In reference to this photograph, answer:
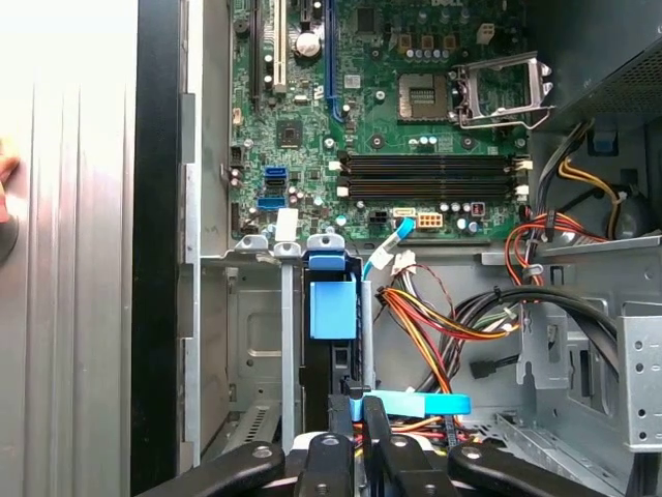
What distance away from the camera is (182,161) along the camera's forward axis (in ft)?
0.585

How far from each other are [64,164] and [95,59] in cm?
9.6

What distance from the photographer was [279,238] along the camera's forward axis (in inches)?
10.43

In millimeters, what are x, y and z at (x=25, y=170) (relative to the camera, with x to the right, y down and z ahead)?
(-262, -72, 347)

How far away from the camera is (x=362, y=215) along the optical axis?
1.078 feet

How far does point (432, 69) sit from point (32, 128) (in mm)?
345

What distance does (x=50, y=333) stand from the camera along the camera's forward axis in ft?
1.113

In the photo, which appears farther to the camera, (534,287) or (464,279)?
(464,279)

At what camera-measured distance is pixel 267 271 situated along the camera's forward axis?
338 millimetres

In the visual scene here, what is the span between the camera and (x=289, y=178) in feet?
1.077

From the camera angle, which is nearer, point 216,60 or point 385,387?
point 216,60

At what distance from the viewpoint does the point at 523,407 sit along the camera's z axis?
0.336m

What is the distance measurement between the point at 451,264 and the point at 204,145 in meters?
0.213

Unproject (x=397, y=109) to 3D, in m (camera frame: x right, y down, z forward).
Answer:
(0.054, -0.118, 0.333)

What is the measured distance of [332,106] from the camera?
33.2 cm

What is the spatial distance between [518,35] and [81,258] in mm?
412

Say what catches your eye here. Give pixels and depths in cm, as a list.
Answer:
- disk (333, 312): 18.6 cm

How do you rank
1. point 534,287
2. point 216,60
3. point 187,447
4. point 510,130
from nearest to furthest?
point 187,447
point 534,287
point 216,60
point 510,130
